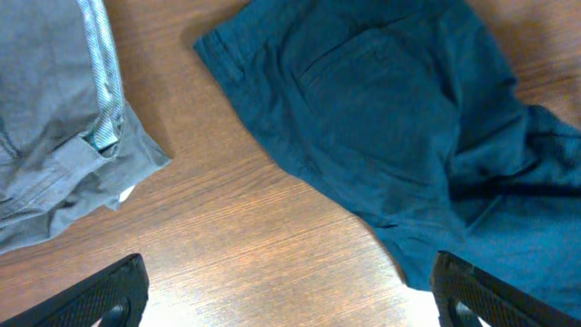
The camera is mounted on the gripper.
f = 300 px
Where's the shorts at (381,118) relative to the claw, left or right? Right.
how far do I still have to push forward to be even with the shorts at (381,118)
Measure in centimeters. 23.1 centimeters.
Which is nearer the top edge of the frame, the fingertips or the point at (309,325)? The fingertips.
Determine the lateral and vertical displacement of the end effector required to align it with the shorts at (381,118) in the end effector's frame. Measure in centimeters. Right by 9.5 centimeters / down by 2.2 centimeters.
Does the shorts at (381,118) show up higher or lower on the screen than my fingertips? Higher.
